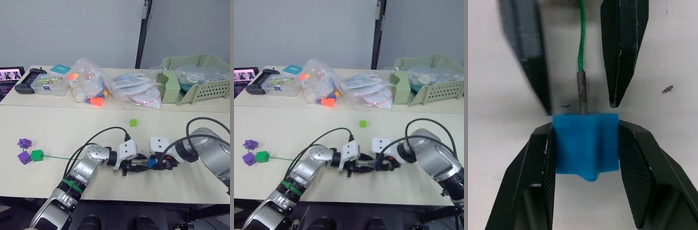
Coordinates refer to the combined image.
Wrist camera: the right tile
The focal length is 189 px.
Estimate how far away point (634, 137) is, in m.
0.072
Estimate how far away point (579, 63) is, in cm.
10.2
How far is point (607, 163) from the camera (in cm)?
8.7
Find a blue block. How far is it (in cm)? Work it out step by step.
Pixel: (584, 144)
Edges: (585, 115), (586, 180)
Apparent size = sqrt((586 - 585)**2 + (180 - 115)**2) = 65 px
Real size ~ 2.9 cm
Distance from the camera = focal length * real size / apparent size = 189 * 2.9 / 65 = 8.4 cm
